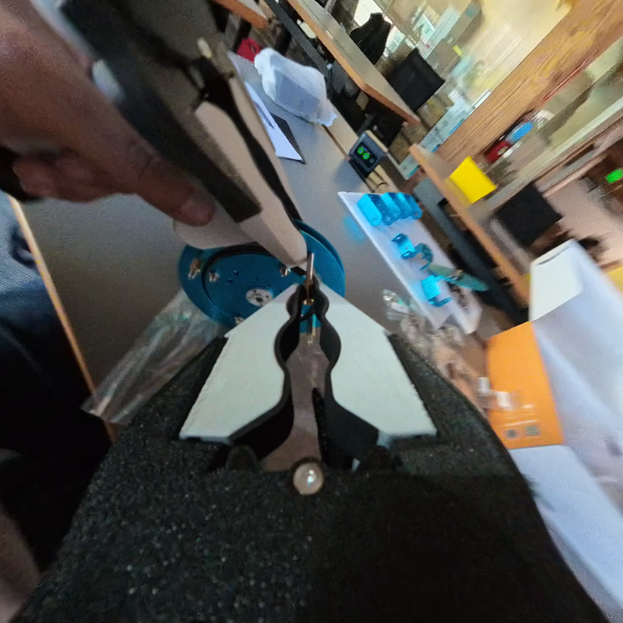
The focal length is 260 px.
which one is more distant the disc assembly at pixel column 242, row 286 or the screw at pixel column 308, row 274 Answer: disc assembly
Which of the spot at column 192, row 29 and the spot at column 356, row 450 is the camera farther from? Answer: spot at column 192, row 29
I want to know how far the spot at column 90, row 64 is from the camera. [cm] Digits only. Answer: 9.1
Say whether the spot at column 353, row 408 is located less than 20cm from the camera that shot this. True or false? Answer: True
